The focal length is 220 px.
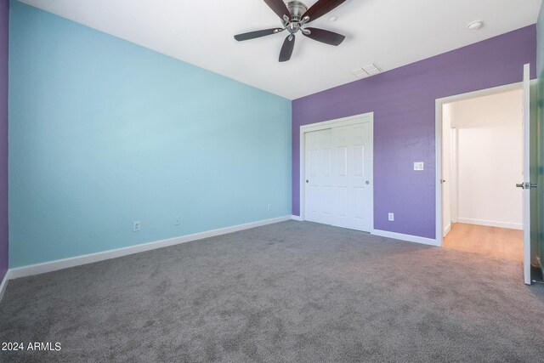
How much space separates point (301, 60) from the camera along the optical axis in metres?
3.31

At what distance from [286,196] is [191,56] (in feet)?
10.7

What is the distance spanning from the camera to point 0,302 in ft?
5.75

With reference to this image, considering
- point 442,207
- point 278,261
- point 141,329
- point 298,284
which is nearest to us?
point 141,329

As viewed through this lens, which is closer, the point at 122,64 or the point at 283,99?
the point at 122,64

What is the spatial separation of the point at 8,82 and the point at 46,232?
5.04ft

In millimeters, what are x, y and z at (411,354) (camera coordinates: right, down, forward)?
(795, 981, 1236)

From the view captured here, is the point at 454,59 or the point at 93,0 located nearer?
the point at 93,0

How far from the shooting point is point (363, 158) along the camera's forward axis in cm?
400

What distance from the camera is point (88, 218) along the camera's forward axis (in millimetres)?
2561

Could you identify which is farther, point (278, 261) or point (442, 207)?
point (442, 207)

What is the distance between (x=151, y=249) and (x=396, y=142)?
4.08m

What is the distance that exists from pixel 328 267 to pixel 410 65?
330cm

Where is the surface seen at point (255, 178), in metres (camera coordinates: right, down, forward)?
(-0.33, -0.07, 4.39)

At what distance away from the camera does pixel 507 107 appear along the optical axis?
417 centimetres

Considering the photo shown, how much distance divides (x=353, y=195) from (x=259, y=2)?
3310 millimetres

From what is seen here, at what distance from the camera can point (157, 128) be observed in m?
3.08

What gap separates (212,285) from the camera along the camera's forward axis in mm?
2053

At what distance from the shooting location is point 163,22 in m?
2.49

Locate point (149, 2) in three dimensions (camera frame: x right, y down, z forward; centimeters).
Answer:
(-124, -181, 220)

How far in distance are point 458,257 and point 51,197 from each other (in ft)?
15.7

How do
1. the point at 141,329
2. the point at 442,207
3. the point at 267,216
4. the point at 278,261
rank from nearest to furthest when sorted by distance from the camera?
1. the point at 141,329
2. the point at 278,261
3. the point at 442,207
4. the point at 267,216

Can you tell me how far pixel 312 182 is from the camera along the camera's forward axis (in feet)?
16.0
